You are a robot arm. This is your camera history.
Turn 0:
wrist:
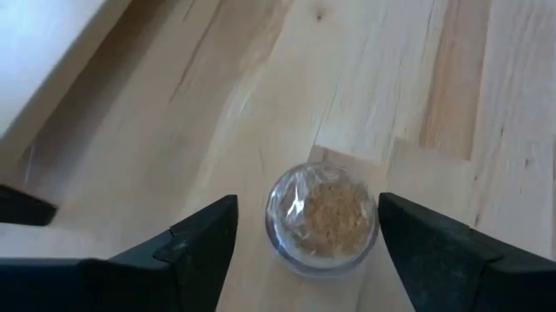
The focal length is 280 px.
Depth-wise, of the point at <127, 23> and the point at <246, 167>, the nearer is the point at <246, 167>.
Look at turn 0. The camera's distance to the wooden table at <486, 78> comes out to 0.177 m.
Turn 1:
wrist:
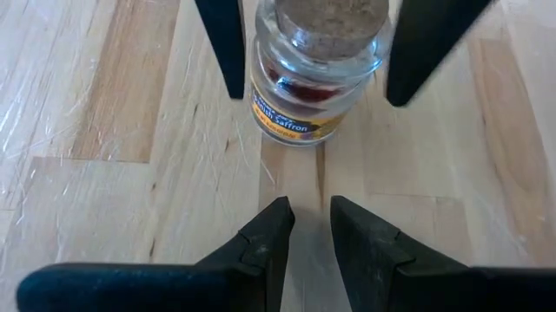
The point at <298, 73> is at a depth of 0.075 m.
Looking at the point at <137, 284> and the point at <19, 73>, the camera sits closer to the point at <137, 284>.
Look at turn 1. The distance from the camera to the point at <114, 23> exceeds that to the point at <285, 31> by 0.060 m.
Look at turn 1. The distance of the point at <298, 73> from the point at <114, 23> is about 0.107 m.
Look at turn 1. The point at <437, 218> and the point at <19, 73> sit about 0.186 m from each other.
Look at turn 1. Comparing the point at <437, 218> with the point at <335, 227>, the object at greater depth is the point at <437, 218>.
